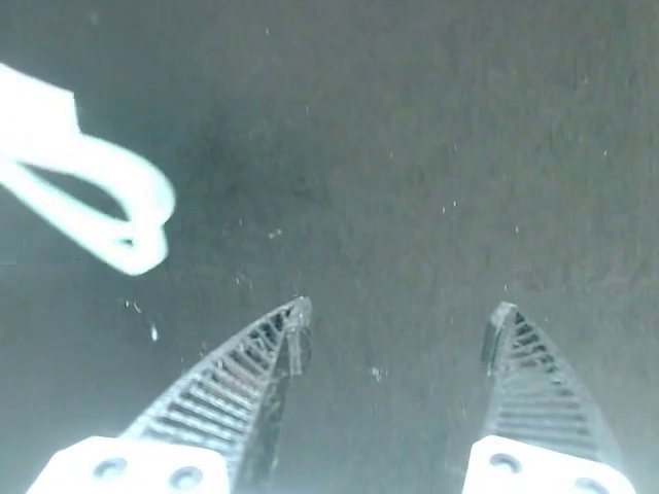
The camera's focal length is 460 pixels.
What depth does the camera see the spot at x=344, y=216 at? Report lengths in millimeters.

258 millimetres.

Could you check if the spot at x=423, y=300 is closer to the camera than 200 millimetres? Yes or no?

No.

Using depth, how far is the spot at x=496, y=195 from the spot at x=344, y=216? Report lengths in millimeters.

83 millimetres.

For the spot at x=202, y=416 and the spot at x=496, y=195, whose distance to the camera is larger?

The spot at x=496, y=195.

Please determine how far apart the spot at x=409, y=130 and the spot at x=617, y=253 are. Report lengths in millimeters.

126 millimetres.

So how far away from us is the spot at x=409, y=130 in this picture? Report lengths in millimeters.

257 millimetres.

